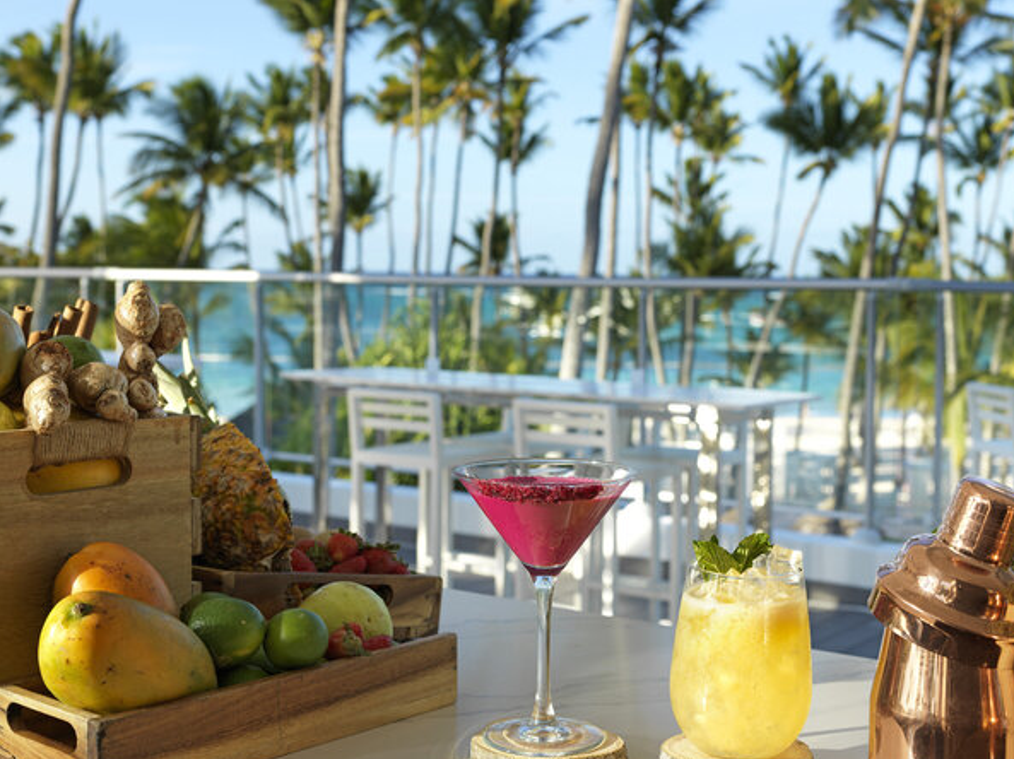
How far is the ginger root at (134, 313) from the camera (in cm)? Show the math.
Endpoints: (137, 281), (137, 341)
Physical size ≈ 4.4 cm
Apparent size = 341 − 281 = 60 px
Focal length ≈ 1370 px
Distance from the camera = focal length × physical size / apparent size = 1370 × 4.4 / 60 = 100.5 cm
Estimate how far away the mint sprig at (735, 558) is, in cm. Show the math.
Endpoints: (693, 550), (773, 545)
Physical size ≈ 4.9 cm
Apparent size = √((773 − 693)² + (550 − 545)²) = 80 px
Distance from the camera = focal length × physical size / apparent size = 1370 × 4.9 / 80 = 83.9 cm
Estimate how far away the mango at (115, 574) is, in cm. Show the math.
Endpoints: (52, 591), (178, 605)
Physical size ≈ 8.3 cm
Apparent size = √((178 − 52)² + (605 − 591)²) = 127 px
Distance from the camera = focal length × physical size / apparent size = 1370 × 8.3 / 127 = 89.5 cm
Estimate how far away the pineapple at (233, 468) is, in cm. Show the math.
Endpoints: (195, 373), (239, 570)
Physical size ≈ 16.7 cm
Apparent size = √((239 − 195)² + (570 − 373)²) = 202 px
Distance from the camera = focal length × physical size / apparent size = 1370 × 16.7 / 202 = 113.3 cm
